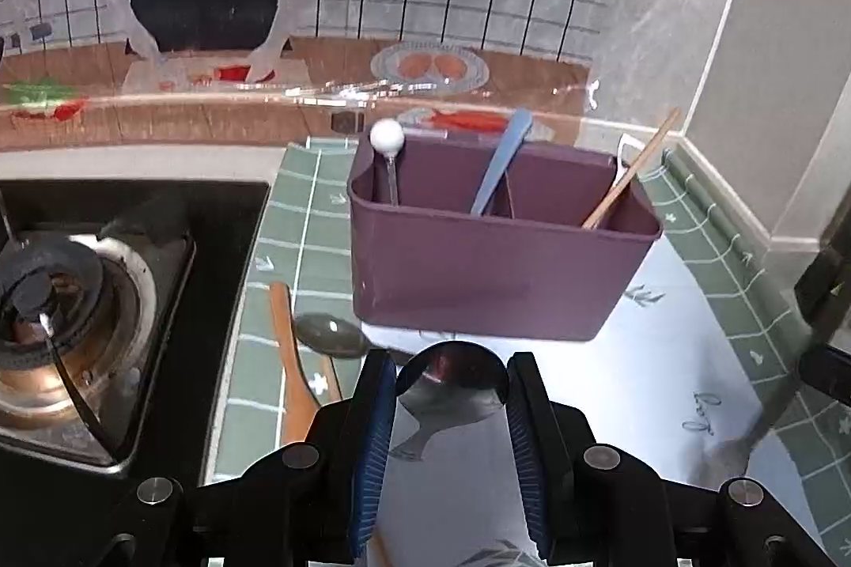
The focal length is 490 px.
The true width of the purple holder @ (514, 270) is 0.11 m.
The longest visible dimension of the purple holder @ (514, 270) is 0.18 m.
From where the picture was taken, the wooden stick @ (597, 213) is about 0.33 m away.
